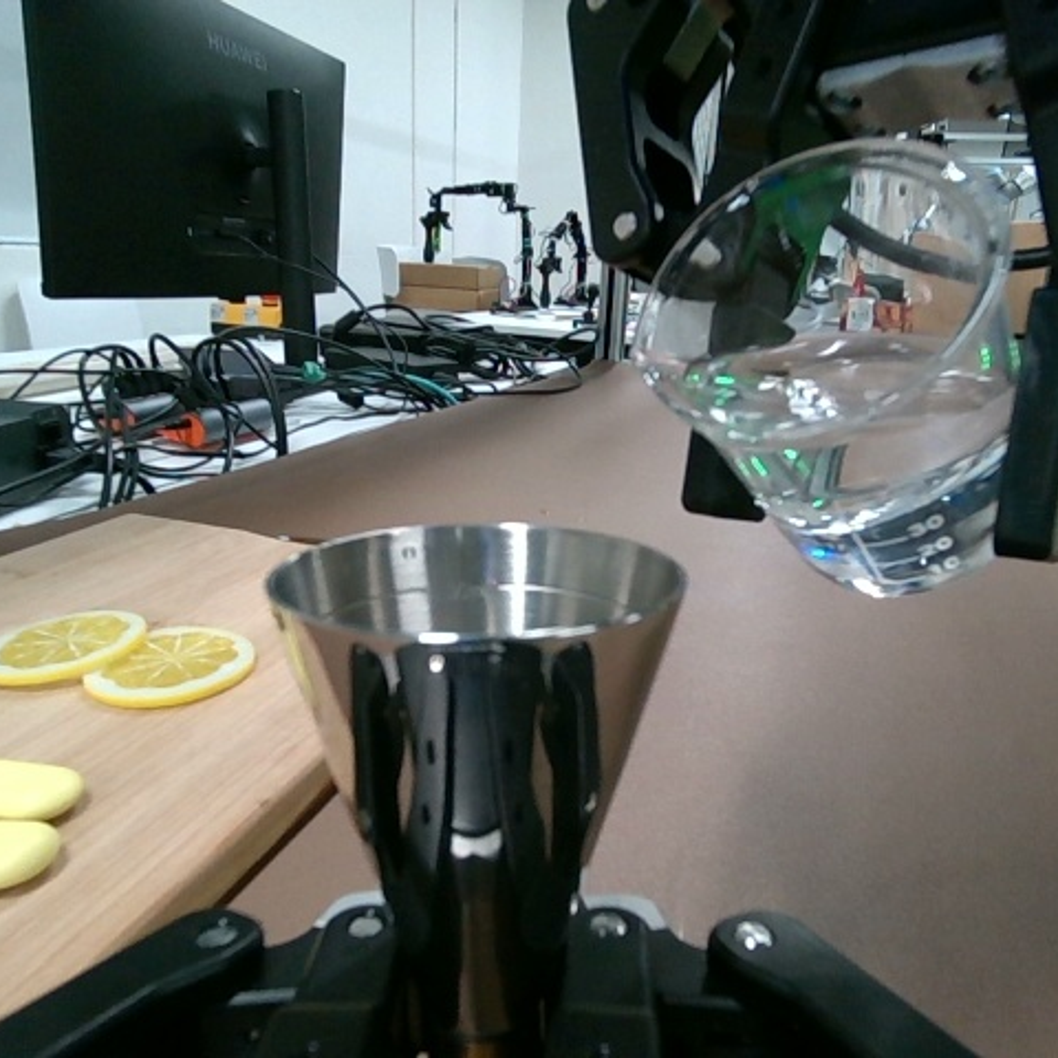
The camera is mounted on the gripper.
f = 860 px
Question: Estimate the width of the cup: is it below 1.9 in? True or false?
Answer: false

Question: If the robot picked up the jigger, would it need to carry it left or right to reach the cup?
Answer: right

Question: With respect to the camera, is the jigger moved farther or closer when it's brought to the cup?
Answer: farther

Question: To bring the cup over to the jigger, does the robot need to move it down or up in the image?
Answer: down

